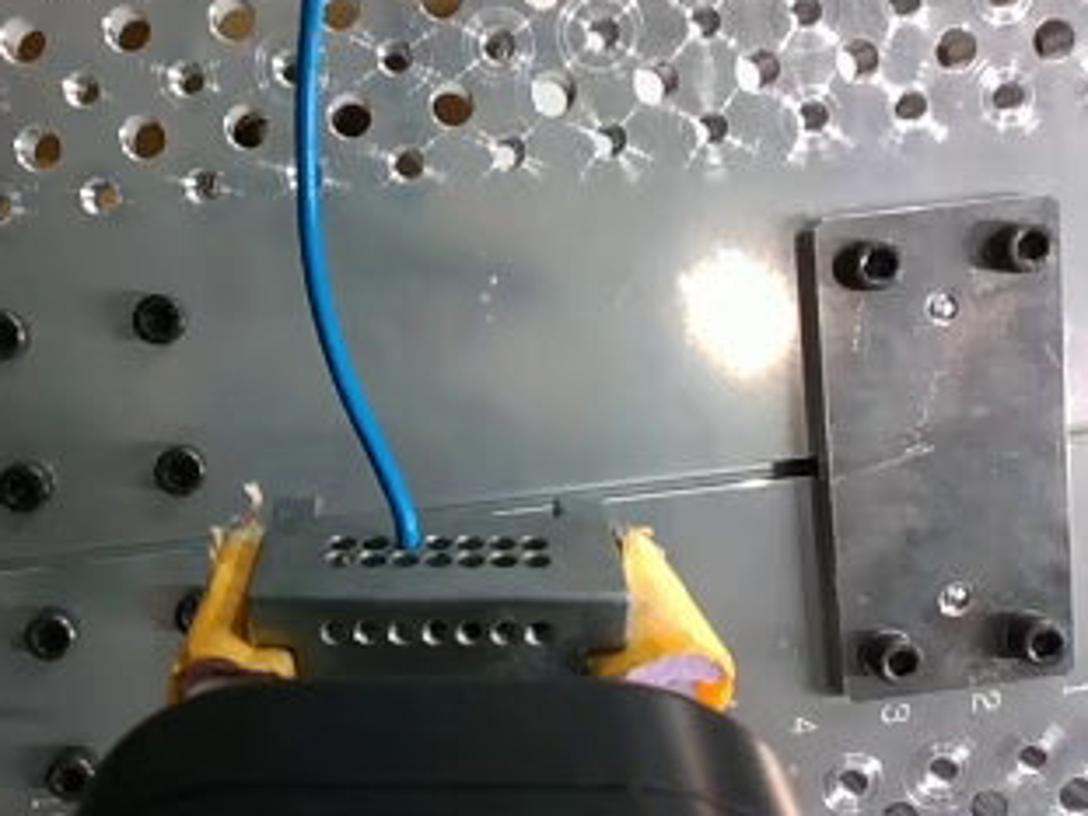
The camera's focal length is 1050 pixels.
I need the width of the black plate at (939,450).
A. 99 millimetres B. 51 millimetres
B
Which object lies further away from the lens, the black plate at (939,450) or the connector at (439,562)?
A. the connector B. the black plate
B
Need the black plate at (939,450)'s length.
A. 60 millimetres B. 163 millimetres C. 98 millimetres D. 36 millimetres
C
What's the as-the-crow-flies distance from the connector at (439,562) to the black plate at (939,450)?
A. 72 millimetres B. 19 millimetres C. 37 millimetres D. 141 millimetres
D
